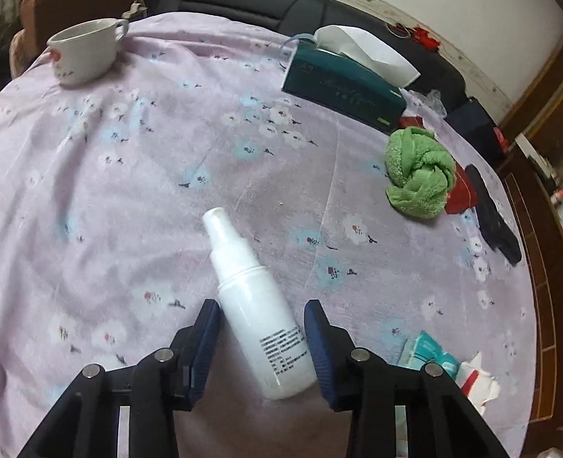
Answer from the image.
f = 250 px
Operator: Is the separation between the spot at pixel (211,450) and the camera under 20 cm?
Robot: yes
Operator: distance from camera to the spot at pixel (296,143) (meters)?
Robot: About 0.213 m from the camera.
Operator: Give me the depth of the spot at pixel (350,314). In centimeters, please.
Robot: About 14.6 cm.
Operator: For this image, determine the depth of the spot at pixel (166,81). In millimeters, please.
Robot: 208 mm.
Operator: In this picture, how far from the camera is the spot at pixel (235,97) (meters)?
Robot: Roughly 0.225 m from the viewpoint.
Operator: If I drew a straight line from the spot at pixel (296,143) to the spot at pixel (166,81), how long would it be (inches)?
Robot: Roughly 5.9 in in a straight line.
